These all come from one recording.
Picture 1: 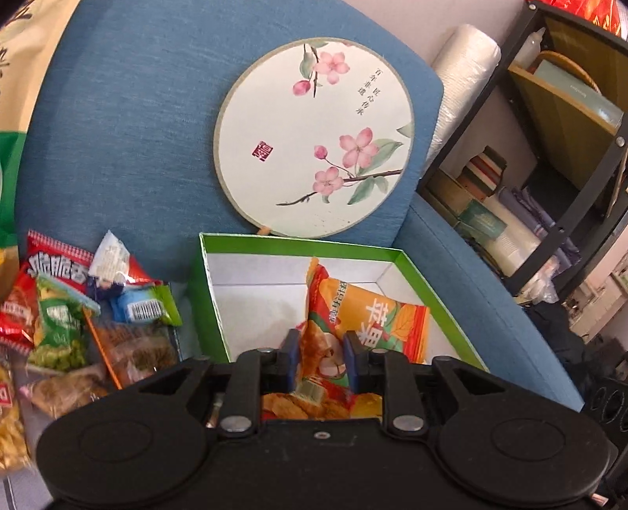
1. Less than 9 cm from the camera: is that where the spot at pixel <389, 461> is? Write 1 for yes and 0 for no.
1
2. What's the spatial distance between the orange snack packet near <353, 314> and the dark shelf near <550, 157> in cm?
89.8
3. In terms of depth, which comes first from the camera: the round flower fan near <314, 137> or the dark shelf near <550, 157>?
round flower fan
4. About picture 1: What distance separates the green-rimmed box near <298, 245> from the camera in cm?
30.0
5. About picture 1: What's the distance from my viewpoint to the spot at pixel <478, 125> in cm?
48.8
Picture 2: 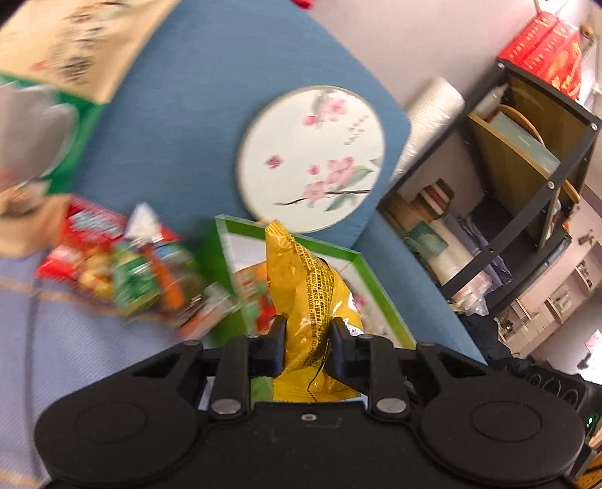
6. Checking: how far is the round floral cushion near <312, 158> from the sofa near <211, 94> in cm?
14.3
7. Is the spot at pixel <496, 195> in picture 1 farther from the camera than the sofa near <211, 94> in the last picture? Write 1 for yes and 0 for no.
1
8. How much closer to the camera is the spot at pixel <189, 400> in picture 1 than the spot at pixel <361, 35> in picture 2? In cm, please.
26.9
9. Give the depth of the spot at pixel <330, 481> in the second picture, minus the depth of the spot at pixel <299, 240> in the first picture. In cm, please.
-25.6
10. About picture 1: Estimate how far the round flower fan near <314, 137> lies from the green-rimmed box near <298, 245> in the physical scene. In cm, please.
11.1
